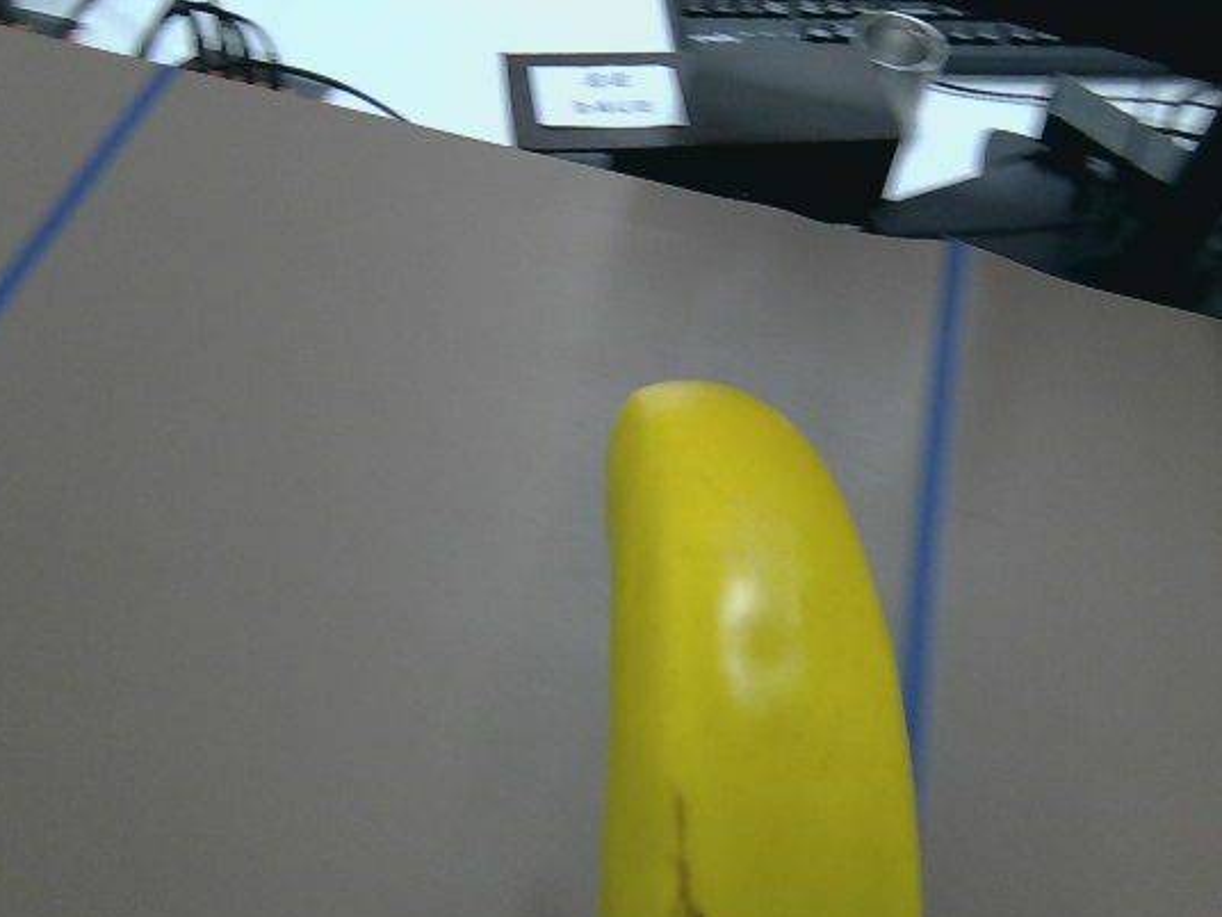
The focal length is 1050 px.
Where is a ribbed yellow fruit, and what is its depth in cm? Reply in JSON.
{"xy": [728, 902], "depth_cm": 12.0}
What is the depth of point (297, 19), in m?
0.727
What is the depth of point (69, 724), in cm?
35.9
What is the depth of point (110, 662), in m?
0.371
